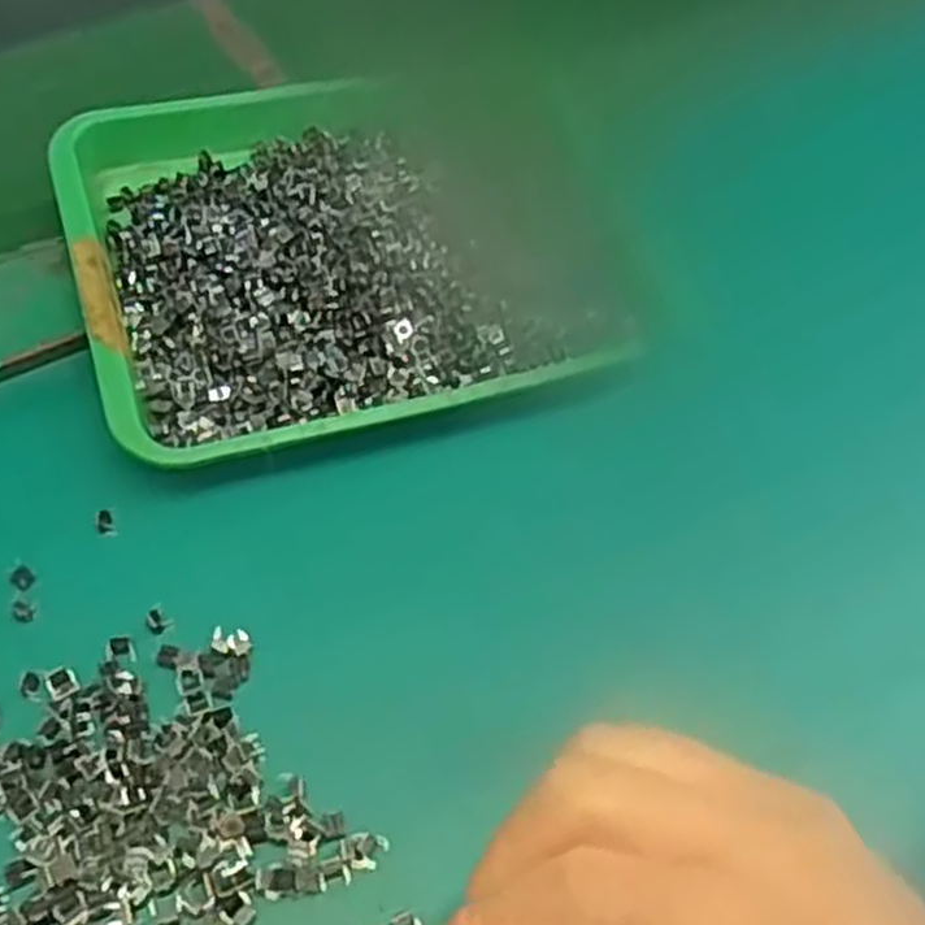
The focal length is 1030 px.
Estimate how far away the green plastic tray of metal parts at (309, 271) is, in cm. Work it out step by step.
Opposite edges: (79, 305), (592, 188)
Real span ≈ 20.2 cm
Span in pixels = √((592 − 79)² + (305 − 188)²) = 526 px
Depth = focal length × real span / span in pixels = 1030 × 20.2 / 526 = 39.6 cm
